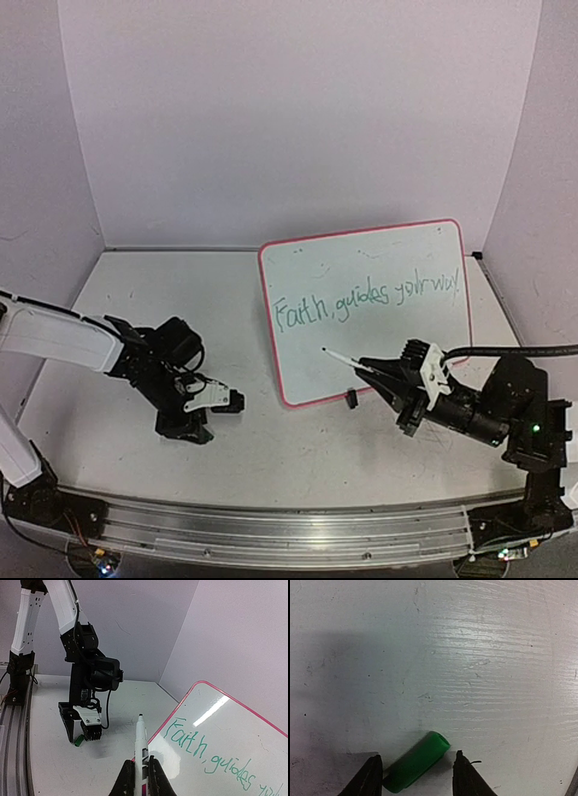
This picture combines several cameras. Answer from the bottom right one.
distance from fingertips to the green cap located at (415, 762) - 4 mm
